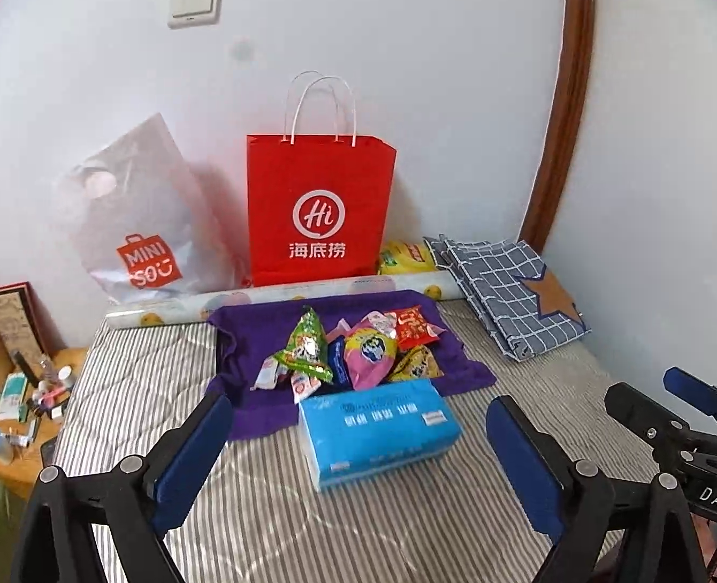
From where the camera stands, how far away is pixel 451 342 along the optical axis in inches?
18.35

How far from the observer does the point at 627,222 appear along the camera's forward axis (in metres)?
0.518

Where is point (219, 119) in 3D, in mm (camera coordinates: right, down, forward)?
(-237, -298, 474)

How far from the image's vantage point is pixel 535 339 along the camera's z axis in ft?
1.671

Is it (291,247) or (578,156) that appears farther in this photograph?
(578,156)

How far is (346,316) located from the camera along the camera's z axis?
0.542 meters

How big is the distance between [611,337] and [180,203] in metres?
0.876

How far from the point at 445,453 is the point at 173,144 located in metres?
0.554

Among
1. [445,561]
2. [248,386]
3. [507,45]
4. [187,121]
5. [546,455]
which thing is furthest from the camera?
[507,45]

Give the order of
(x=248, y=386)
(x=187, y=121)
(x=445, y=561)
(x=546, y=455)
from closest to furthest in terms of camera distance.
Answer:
(x=546, y=455) → (x=445, y=561) → (x=248, y=386) → (x=187, y=121)

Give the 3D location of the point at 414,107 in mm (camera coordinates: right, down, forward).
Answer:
(107, -356, 558)

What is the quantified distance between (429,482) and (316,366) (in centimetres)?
18.6

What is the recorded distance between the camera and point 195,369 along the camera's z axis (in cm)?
41.2

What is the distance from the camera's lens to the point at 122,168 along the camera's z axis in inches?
12.50

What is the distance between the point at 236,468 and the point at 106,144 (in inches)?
22.43

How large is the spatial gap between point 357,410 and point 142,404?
11.19 inches

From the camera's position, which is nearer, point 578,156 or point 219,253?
point 219,253

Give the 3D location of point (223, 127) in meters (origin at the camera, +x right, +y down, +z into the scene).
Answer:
(-0.231, -0.285, 0.484)

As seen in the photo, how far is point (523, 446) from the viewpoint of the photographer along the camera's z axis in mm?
81

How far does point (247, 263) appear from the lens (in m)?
0.633

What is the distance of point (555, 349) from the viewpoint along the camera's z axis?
1.755 feet

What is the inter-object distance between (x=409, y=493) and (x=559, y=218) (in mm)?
741

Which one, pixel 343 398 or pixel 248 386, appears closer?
pixel 343 398
